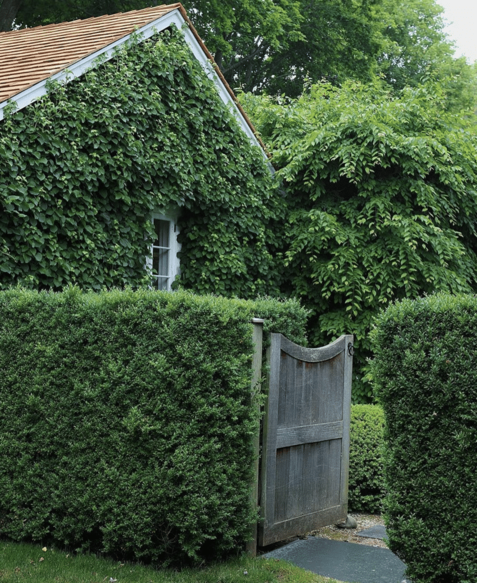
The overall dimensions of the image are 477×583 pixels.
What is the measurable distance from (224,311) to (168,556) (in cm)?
197

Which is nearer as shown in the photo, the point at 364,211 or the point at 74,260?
the point at 74,260

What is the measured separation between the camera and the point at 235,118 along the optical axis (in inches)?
400

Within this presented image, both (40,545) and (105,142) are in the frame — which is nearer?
(40,545)

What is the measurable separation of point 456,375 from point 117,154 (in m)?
5.44

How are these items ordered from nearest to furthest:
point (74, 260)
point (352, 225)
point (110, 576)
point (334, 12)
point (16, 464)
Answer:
point (110, 576) < point (16, 464) < point (74, 260) < point (352, 225) < point (334, 12)

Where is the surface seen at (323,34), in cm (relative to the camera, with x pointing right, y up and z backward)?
(325, 979, -2405)

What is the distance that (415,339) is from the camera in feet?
15.0

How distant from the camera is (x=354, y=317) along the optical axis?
10.5m

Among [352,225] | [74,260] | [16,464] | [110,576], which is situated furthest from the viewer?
[352,225]

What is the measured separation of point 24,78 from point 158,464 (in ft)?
18.2

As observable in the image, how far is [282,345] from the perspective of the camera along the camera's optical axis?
5.72 m

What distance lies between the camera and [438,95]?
12.4 m

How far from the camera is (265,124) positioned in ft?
39.8

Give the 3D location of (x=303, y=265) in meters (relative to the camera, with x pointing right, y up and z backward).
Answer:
(1.09, 0.44, -10.64)

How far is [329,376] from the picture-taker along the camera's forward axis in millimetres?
6500

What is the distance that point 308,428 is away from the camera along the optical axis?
6086 mm

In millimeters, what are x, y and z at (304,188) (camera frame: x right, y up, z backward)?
(1133, 1773, -10836)

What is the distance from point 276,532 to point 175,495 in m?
1.34

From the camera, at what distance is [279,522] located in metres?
5.68

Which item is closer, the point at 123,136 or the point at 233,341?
the point at 233,341

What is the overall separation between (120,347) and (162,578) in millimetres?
1766

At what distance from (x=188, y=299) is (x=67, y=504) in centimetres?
197
